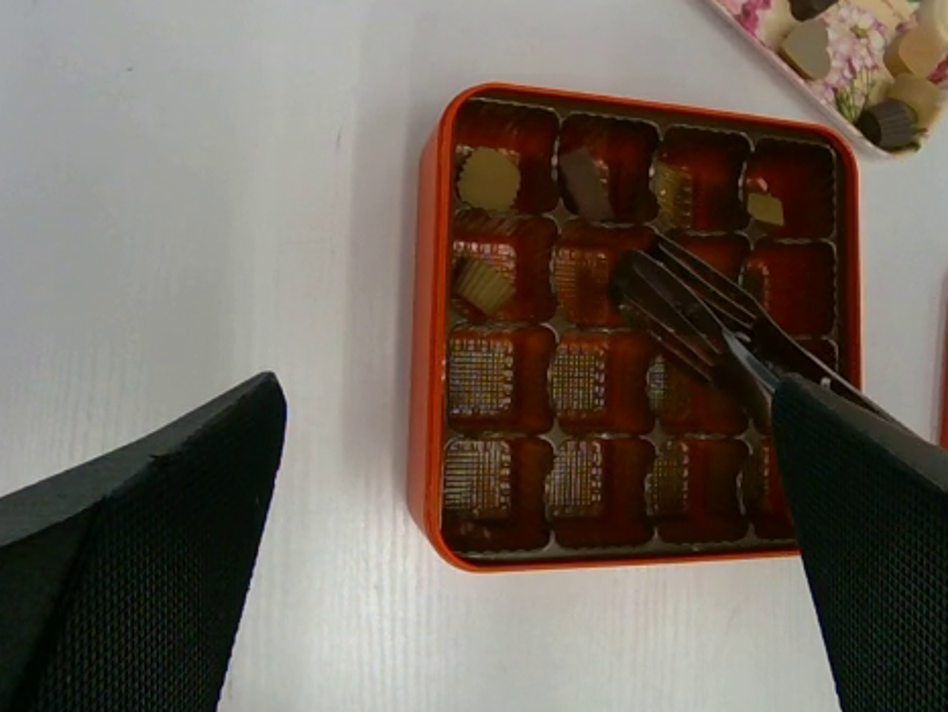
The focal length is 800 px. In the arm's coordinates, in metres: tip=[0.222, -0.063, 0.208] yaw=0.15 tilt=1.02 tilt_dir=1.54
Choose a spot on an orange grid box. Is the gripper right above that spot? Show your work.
Orange grid box: at (440, 322)
Spot straight below the gripper: (409, 401)
Gap right in the image ≈ 0.006 m
Gap up in the image ≈ 0.028 m
Image right, in the arm's axes = (cos(yaw), sin(yaw)) = (cos(0.15), sin(0.15)) = (0.989, 0.149)
Image up, in the arm's axes = (-sin(yaw), cos(yaw)) = (-0.149, 0.989)
Move = gap right × image right + gap up × image up = 0.006 × (0.989, 0.149) + 0.028 × (-0.149, 0.989) = (0.002, 0.029) m
Target = tip + move = (0.222, -0.063) + (0.002, 0.029) = (0.224, -0.034) m
Distance to move = √(0.002² + 0.029²) = 0.029 m
Lined up (within 0.02 m)? 0.029 ≥ 0.02, so no
